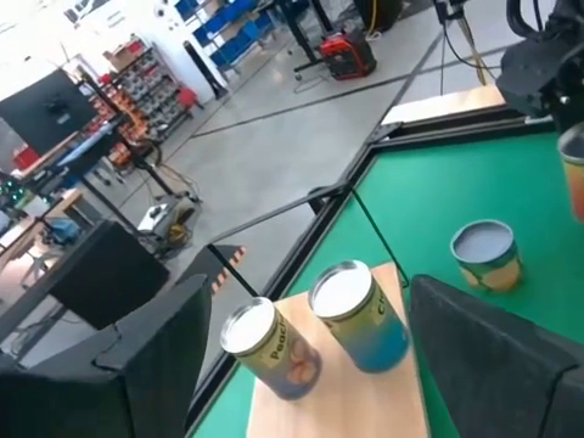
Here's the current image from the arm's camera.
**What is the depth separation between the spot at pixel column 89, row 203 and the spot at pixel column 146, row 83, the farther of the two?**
2.25 m.

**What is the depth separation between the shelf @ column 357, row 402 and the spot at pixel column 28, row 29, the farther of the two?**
3.67 m.

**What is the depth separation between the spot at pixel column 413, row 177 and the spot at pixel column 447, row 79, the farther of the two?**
2.05 m.

